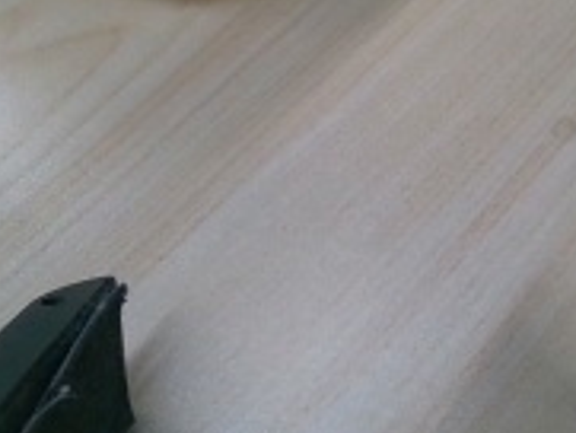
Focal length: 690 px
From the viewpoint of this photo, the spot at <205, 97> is 14 cm away.
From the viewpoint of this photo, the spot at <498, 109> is 14 cm away.
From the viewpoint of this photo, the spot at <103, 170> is 13 cm away.
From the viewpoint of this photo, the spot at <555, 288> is 11 cm away.
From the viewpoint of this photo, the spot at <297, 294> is 12 cm away.
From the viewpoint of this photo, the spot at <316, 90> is 14 cm away.
